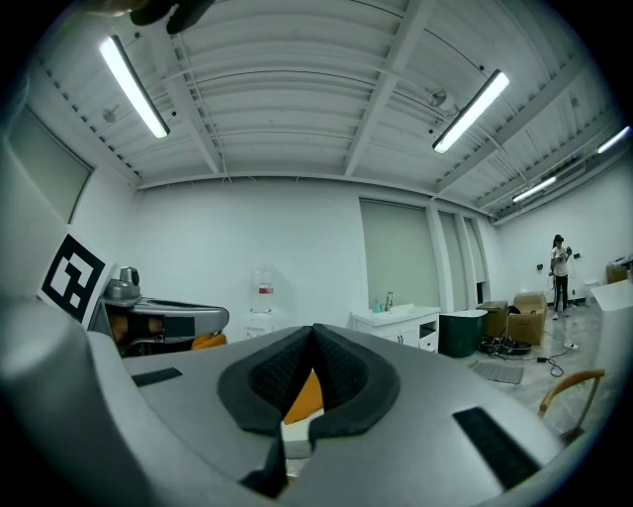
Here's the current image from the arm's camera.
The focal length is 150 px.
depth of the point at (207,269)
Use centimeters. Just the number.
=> 163.1
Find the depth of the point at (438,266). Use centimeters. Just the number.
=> 217.4
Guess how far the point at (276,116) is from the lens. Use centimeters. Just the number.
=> 129.0
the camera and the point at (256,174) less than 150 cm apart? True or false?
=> False.
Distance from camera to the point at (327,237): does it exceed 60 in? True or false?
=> True.
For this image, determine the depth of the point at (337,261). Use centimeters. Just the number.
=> 188.0
